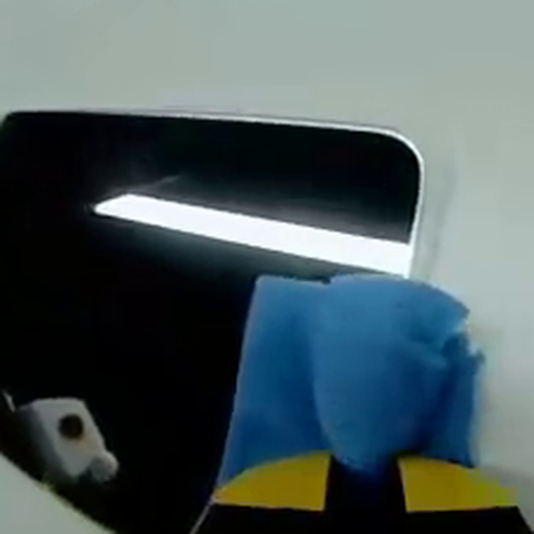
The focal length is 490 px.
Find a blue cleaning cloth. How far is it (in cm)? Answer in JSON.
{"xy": [354, 364], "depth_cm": 10.7}
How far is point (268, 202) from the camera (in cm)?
15.9
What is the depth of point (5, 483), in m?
0.171
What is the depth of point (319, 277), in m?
0.148
